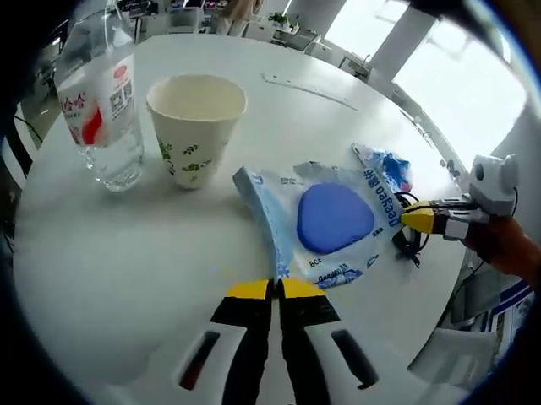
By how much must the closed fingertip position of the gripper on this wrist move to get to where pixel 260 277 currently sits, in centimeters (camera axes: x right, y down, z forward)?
(-0.9, 1.0, 0.7)

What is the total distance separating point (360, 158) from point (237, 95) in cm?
23.3

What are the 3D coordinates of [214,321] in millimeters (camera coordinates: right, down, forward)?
(-28, 54, 63)

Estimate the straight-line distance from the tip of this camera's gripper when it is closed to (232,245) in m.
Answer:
0.038

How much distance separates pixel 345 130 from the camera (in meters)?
0.317

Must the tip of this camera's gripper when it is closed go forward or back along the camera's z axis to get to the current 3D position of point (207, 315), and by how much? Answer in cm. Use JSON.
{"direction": "back", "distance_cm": 2.2}

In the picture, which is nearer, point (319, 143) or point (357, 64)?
point (319, 143)

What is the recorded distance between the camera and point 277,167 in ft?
0.644

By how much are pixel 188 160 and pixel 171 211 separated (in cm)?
5.0

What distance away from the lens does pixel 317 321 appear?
0.064 meters

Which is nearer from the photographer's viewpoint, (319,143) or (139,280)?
(139,280)

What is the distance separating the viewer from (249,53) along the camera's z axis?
16.49 inches

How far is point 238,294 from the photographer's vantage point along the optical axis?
8.7 centimetres

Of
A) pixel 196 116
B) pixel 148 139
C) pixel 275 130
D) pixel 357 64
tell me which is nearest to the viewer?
pixel 196 116

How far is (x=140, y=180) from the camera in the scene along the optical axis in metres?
0.131

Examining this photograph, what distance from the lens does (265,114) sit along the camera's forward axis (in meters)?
0.244

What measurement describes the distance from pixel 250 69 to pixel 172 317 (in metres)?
0.464

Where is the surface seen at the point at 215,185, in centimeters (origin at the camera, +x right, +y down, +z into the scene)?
(-5.5, -1.5, 15.8)

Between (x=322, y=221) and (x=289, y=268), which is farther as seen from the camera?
(x=322, y=221)

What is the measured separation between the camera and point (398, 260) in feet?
0.641

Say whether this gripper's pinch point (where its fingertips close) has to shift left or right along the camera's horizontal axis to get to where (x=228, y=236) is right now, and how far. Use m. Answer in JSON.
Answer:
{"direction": "left", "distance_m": 0.036}

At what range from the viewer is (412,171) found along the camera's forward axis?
15.02 inches

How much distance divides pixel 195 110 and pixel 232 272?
137 mm

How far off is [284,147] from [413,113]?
2.758 metres

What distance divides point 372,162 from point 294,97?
19.9 cm

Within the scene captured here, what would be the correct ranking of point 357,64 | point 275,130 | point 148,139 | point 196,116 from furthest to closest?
point 357,64 → point 275,130 → point 148,139 → point 196,116

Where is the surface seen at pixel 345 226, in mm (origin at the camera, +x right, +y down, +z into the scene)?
(71, 26, 170)
